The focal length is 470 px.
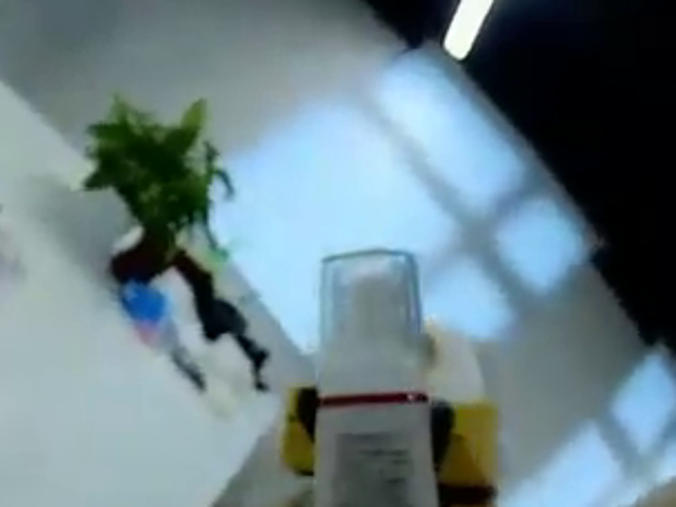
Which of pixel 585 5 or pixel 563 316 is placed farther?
pixel 563 316

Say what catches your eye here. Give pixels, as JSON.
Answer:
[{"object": "clear-capped bottle", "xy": [374, 454]}]

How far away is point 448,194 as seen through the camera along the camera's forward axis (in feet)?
8.09

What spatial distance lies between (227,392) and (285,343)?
3.736ft

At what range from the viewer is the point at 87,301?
2.381 ft

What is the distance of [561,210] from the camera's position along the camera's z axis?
2.50 metres

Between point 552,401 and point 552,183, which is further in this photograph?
point 552,183

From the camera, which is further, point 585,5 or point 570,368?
point 570,368

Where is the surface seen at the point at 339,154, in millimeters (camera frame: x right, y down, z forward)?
(4, -520, 2449)

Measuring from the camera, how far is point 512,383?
2293 millimetres

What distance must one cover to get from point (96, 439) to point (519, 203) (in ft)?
8.05

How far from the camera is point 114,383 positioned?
1.998 ft

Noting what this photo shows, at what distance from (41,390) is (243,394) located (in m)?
0.88

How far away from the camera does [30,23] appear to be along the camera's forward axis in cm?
235.0

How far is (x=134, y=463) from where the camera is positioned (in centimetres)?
49.2

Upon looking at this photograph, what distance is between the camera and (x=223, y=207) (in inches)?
92.45

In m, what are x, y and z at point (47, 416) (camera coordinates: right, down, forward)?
(-0.304, 0.158, 0.400)

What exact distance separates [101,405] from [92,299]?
289mm
